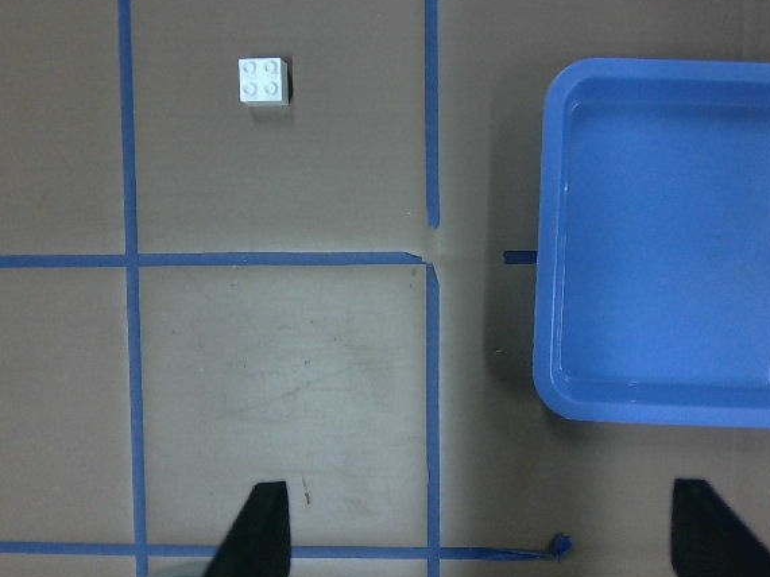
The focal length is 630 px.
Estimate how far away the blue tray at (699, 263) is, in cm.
46.1
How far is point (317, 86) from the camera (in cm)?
48.9
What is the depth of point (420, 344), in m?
0.498
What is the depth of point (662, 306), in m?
0.488
